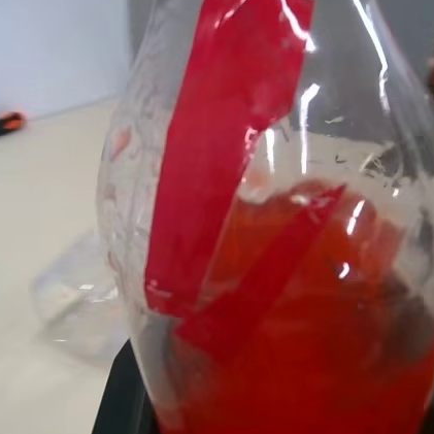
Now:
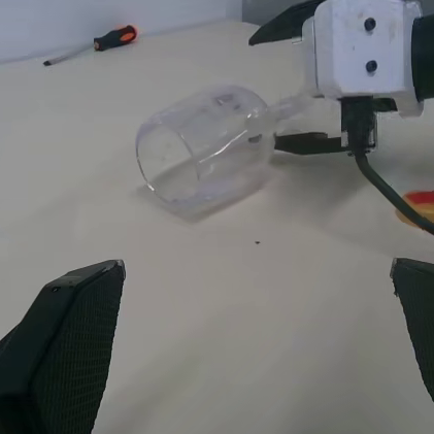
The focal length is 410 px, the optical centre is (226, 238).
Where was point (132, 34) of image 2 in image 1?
[18, 121]
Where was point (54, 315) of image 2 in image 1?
on the gripper
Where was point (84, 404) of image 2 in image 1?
on the gripper
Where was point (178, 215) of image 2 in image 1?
[89, 363]
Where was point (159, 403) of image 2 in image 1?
out of view
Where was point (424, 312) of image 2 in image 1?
on the gripper
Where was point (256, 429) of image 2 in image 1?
out of view
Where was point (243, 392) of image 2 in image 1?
out of view
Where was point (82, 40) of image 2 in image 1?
out of view
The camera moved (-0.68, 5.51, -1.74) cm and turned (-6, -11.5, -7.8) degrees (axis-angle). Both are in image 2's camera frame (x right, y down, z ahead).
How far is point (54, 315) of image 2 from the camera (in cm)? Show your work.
In image 1: it moves with the camera, so can't triangulate
Estimated depth ≈ 6.9 cm
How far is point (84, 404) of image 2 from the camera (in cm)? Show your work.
In image 1: it moves with the camera, so can't triangulate
Estimated depth ≈ 7.5 cm
